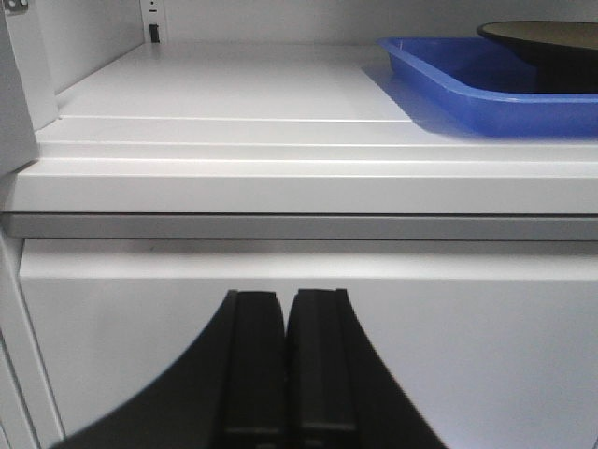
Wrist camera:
**Question:** Tell which is farther away: the point at (128, 380) or the point at (122, 422). Tell me briefly.
**Answer:** the point at (128, 380)

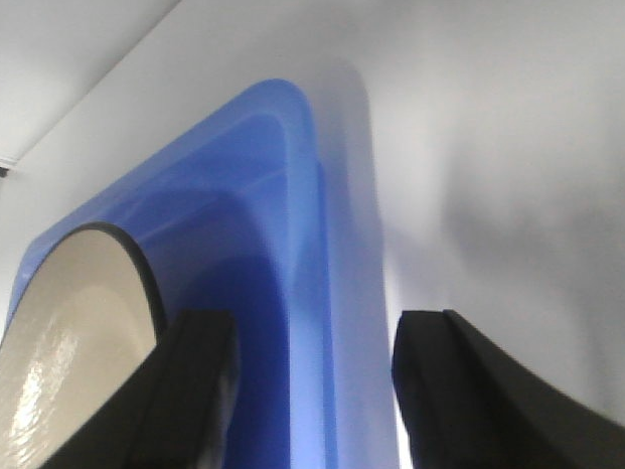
**Question:** Tell which is farther away: the disk at (74, 313) or the point at (481, 129). Tell me briefly.
**Answer:** the disk at (74, 313)

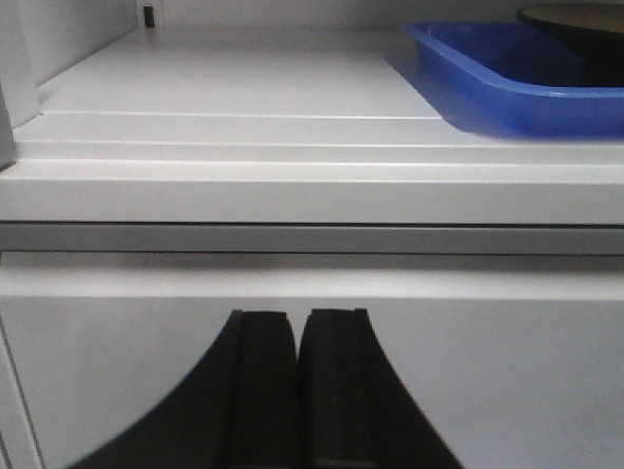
**Question:** Tell which is farther away: the point at (510, 403) or the point at (353, 233). Tell me briefly.
**Answer:** the point at (510, 403)

